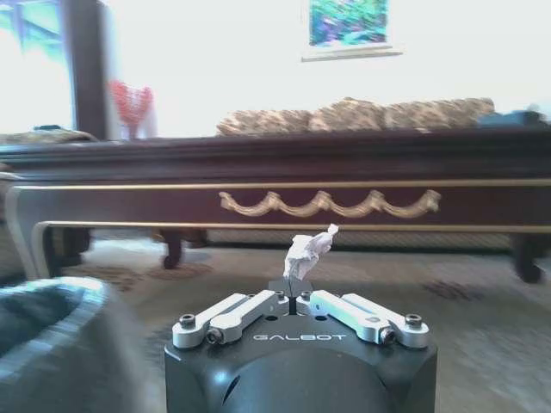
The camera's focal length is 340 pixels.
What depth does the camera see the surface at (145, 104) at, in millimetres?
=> 2931
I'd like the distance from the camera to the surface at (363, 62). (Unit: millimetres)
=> 2625
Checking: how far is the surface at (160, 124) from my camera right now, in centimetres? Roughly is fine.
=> 302
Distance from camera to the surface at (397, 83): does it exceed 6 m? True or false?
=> false
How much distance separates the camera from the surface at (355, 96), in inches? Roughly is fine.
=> 105
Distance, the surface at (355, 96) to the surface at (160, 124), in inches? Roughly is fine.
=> 67
